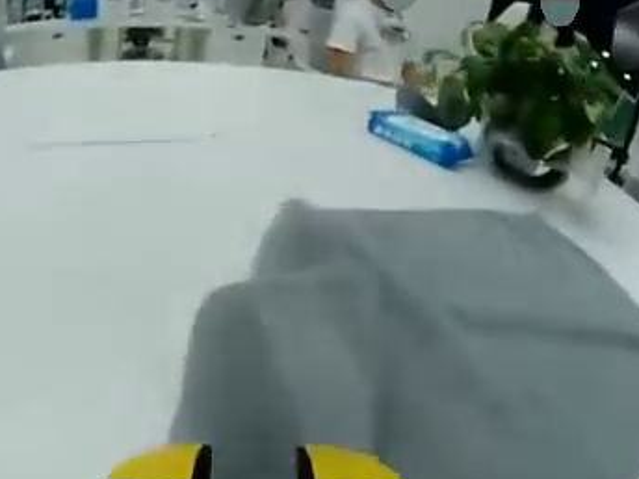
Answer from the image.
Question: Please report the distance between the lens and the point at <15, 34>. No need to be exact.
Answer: 161 centimeters.

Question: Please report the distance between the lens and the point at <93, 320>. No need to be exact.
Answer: 19 centimeters.

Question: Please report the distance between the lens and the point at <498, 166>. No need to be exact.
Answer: 64 centimeters.

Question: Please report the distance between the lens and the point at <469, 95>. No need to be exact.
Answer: 64 centimeters.

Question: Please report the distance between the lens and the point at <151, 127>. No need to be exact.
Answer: 45 centimeters.

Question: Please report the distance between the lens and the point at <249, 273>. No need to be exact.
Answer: 26 centimeters.

